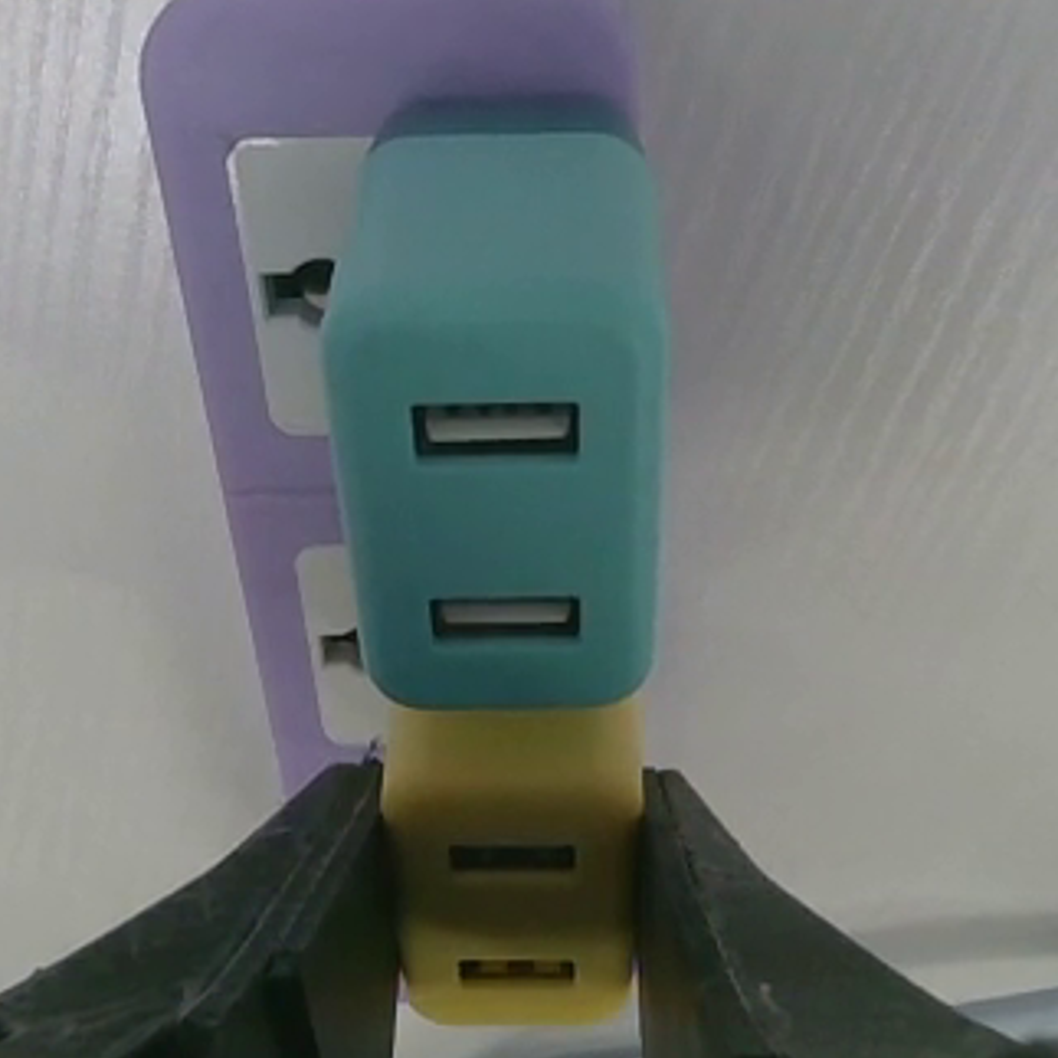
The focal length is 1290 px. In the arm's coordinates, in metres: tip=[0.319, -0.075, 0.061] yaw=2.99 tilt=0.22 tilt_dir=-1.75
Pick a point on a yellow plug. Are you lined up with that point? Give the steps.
Yellow plug: pixel (509, 804)
Spot straight below the gripper: (515, 783)
Offset right in the picture ≈ 0.000 m
Offset up in the picture ≈ 0.016 m
Picture right, in the arm's axes = (cos(yaw), sin(yaw)) = (cos(2.99), sin(2.99)) = (-0.989, 0.151)
Picture up, in the arm's axes = (-sin(yaw), cos(yaw)) = (-0.151, -0.989)
Move = offset right × picture right + offset up × picture up = 0.000 × (-0.989, 0.151) + 0.016 × (-0.151, -0.989) = (-0.002, -0.016) m
Goal = tip + move = (0.319, -0.075) + (-0.002, -0.016) = (0.317, -0.091) m
Length of the move = √((-0.002)² + (-0.016)²) = 0.016 m
Lined up (within 0.02 m)? 0.016 < 0.02, so yes
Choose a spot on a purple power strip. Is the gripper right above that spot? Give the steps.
Purple power strip: pixel (302, 27)
Spot straight below the gripper: (515, 783)
Offset right in the picture ≈ -0.019 m
Offset up in the picture ≈ 0.078 m
Picture right, in the arm's axes = (cos(yaw), sin(yaw)) = (cos(2.99), sin(2.99)) = (-0.989, 0.151)
Picture up, in the arm's axes = (-sin(yaw), cos(yaw)) = (-0.151, -0.989)
Move = offset right × picture right + offset up × picture up = -0.019 × (-0.989, 0.151) + 0.078 × (-0.151, -0.989) = (0.007, -0.080) m
Goal = tip + move = (0.319, -0.075) + (0.007, -0.080) = (0.326, -0.155) m
Length of the move = √(0.007² + (-0.080)²) = 0.080 m
Lined up (within 0.02 m)? 0.080 ≥ 0.02, so no
